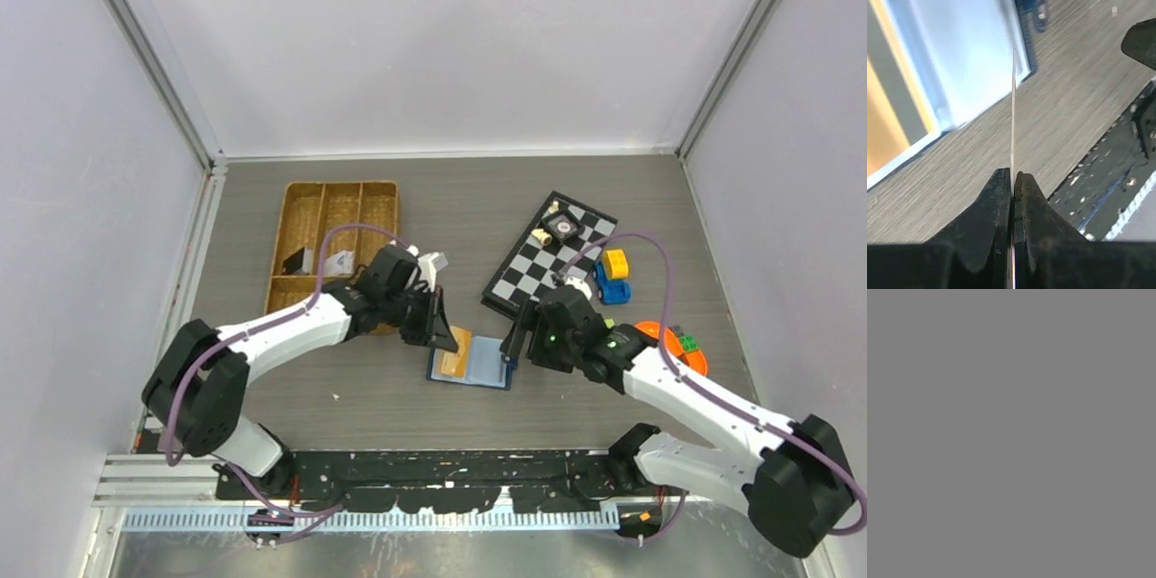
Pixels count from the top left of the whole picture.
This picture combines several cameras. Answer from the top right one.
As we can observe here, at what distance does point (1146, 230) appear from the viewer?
0.497 m

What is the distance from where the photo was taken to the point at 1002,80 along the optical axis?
10.03 inches

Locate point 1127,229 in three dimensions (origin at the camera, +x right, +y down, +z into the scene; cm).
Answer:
(13.0, 9.5, 45.8)

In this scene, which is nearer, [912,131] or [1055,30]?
[912,131]

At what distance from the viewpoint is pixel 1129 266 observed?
0.108 ft

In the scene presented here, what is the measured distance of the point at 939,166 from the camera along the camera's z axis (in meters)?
0.257

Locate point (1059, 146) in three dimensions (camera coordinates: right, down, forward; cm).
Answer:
(3.9, 0.1, 33.4)

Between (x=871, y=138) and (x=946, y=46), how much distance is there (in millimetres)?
63

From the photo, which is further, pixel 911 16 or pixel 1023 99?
pixel 1023 99

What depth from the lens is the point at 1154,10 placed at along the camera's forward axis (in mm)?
369

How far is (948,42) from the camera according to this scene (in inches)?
8.67

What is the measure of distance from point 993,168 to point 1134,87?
177 mm

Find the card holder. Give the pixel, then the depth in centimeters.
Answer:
(882, 79), 20.1 centimeters

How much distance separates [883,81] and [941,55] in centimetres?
3.6

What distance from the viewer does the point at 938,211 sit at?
0.878ft

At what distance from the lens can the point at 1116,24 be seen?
1.100 ft

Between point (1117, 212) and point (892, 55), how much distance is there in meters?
0.305

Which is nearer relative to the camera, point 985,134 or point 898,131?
point 898,131
